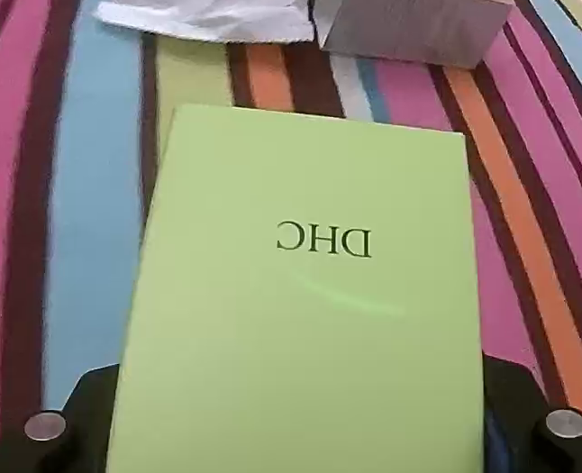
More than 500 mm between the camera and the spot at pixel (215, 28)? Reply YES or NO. NO.
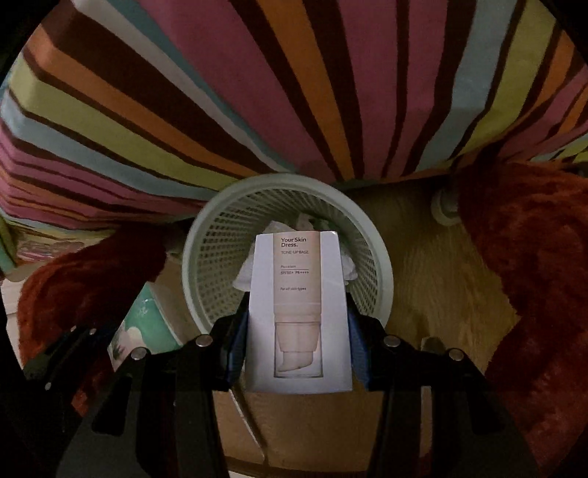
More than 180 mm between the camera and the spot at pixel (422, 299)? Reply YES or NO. YES.
